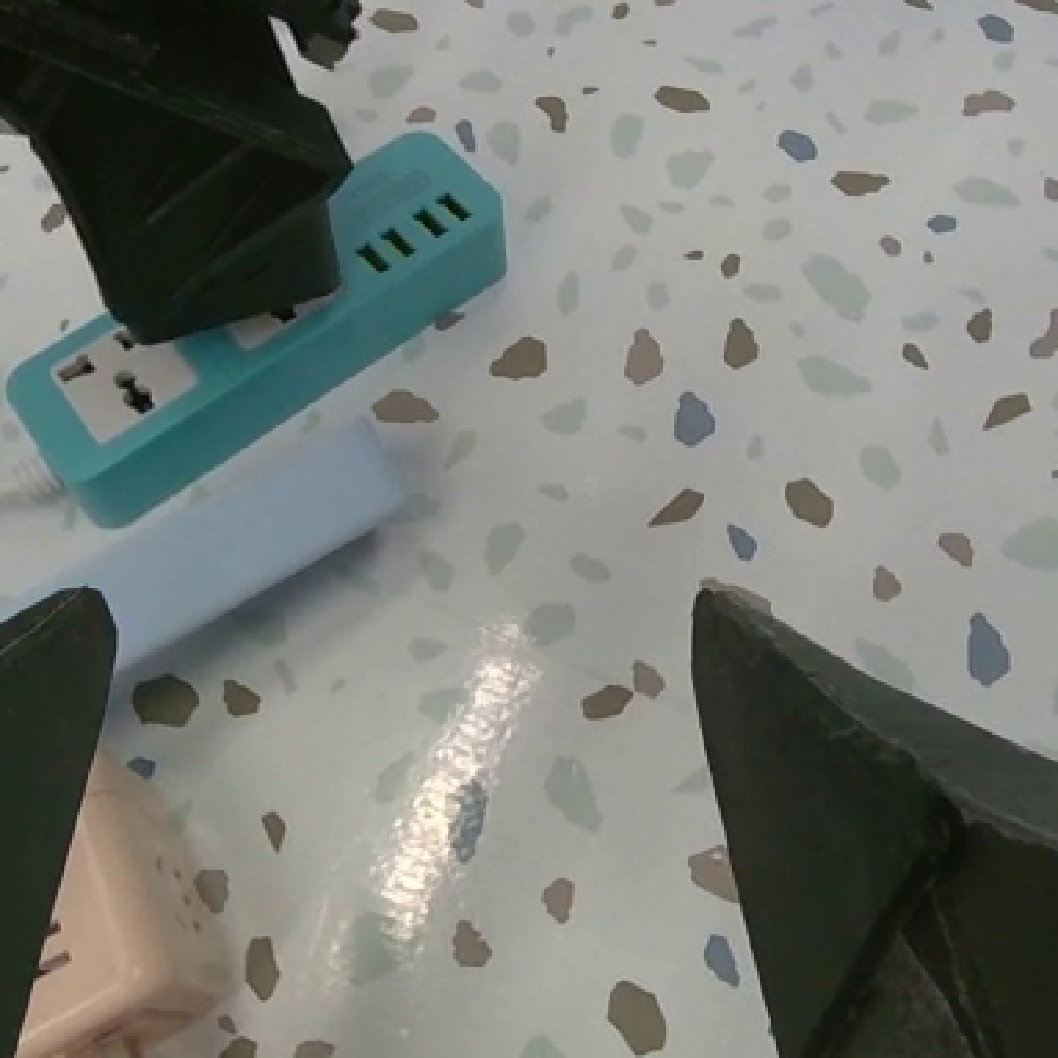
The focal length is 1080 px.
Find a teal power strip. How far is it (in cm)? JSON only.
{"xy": [128, 424], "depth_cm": 30.5}
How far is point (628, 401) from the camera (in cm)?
33.4
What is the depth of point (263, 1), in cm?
20.8
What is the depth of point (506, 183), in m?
0.381
